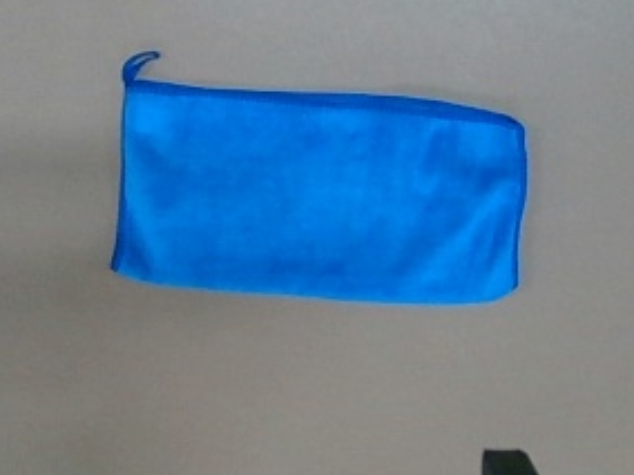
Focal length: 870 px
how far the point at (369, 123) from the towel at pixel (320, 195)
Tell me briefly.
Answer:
Looks like 63 mm.
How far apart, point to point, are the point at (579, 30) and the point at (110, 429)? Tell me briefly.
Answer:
My estimate is 460 mm.
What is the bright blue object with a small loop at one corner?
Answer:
It appears to be a folded cloth or towel.
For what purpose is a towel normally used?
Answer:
A towel is normally used for wiping or drying surfaces, objects or hands.
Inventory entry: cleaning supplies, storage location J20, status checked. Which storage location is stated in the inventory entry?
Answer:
Location J20
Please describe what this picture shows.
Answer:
The picture shows a folded blue cloth with a hanging loop at its upper left corner, lying on a plain grey surface, with a small dark object at the bottom edge.
